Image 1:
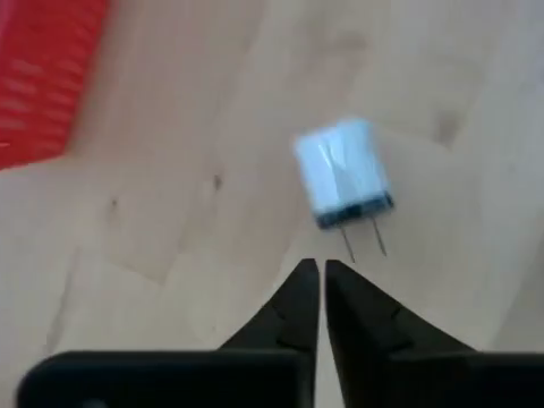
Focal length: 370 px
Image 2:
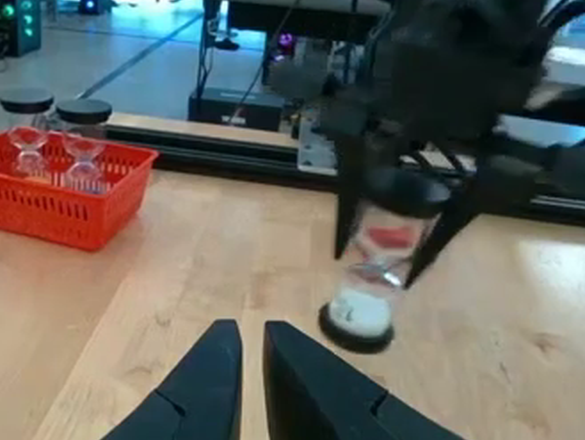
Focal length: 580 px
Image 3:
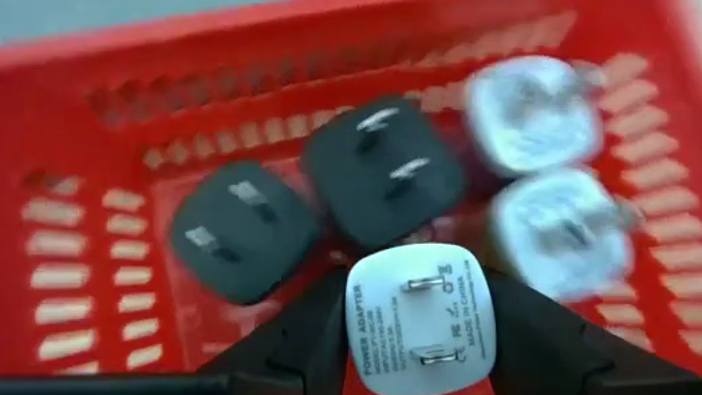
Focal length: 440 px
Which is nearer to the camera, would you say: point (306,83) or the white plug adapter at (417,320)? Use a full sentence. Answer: For point (306,83) versus the white plug adapter at (417,320), closer to the camera is the white plug adapter at (417,320).
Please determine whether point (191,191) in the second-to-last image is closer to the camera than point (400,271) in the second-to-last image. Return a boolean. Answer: False
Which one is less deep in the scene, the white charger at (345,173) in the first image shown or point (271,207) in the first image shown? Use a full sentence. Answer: Of the white charger at (345,173) in the first image shown and point (271,207) in the first image shown, the lower depth value goes to the white charger at (345,173) in the first image shown.
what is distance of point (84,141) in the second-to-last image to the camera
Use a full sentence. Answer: The distance from the camera to point (84,141) in the second-to-last image comes out to 47.7 centimetres.
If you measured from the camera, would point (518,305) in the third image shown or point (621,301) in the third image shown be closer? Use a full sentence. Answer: Of point (621,301) in the third image shown and point (518,305) in the third image shown, the one nearer the lens is point (518,305) in the third image shown.
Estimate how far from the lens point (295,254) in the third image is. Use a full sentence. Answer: The distance from the camera to point (295,254) in the third image is 9.8 centimetres.
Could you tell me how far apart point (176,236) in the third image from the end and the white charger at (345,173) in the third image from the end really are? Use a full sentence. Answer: Measured in 3D, the distance from point (176,236) in the third image from the end to the white charger at (345,173) in the third image from the end is 8.2 centimetres.
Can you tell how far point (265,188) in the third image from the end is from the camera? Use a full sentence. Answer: The distance from the camera to point (265,188) in the third image from the end comes out to 15.6 centimetres.
